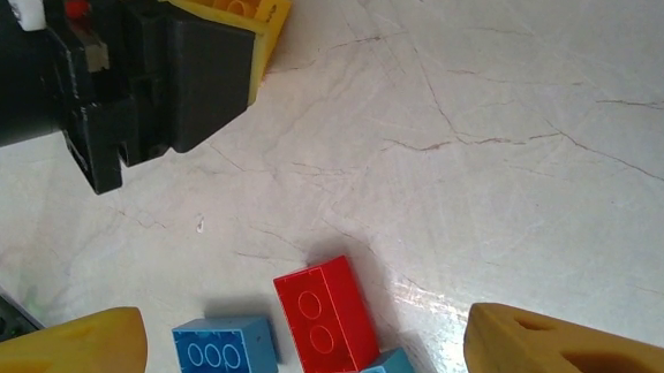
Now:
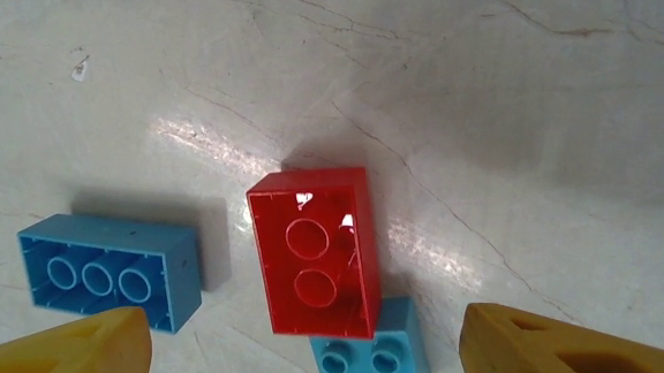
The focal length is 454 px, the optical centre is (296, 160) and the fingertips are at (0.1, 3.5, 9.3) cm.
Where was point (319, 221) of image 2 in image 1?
[313, 291]
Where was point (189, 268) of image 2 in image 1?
[264, 343]
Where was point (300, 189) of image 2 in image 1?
[300, 272]
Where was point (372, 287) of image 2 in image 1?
[358, 335]
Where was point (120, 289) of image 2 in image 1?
[224, 360]
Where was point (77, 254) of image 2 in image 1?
[202, 339]
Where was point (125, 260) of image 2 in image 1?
[224, 338]
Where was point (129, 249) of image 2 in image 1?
[224, 329]
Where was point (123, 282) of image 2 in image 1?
[225, 355]
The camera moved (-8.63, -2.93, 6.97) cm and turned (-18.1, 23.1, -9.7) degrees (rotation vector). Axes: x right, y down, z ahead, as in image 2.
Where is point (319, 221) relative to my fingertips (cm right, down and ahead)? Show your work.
In image 1: (313, 291)
Lens distortion: small
Corrected for the turn = (313, 291) rotated by (18.1, -23.1, 9.7) degrees = (113, 132)
Parallax in x = 113 - 319 = -206 px
Pixels from centre = 113 - 296 = -183 px
Depth = (focal length * move right - pixels from centre * move ahead) / parallax = (454 * (-8.63) - (-183) * 6.97) / (-206) = (-3918.02 - (-1275.51)) / (-206) = -2642.51 / (-206) = 12.8 cm
Right of the camera = (x - centre x) * depth / focal length = (319 - 296) * 12.8 / 454 = 0.6 cm
Down from the camera = (y - centre y) * depth / focal length = (221 - 160) * 12.8 / 454 = 1.7 cm
From the fingertips = (right, down, depth) - fingertips = (0.6, 1.7, 12.8) - (0.1, 3.5, 9.3) = (0.5, -1.8, 3.5) cm
Between the fingers? no
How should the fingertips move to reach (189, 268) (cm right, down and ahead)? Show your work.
In image 1: (264, 343)
Lens distortion: small
Corrected for the turn = (264, 343) rotated by (18.1, -23.1, 9.7) degrees = (52, 178)
Parallax in x = 52 - 189 = -137 px
Pixels from centre = 52 - 296 = -244 px
Depth = (focal length * move right - pixels from centre * move ahead) / parallax = (454 * (-8.63) - (-244) * 6.97) / (-137) = (-3918.02 - (-1700.68)) / (-137) = -2217.34 / (-137) = 16.2 cm
Right of the camera = (x - centre x) * depth / focal length = (189 - 296) * 16.2 / 454 = -3.8 cm
Down from the camera = (y - centre y) * depth / focal length = (268 - 160) * 16.2 / 454 = 3.9 cm
From the fingertips = (right, down, depth) - fingertips = (-3.8, 3.9, 16.2) - (0.1, 3.5, 9.3) = (-3.9, 0.4, 6.9) cm
Between the fingers? no
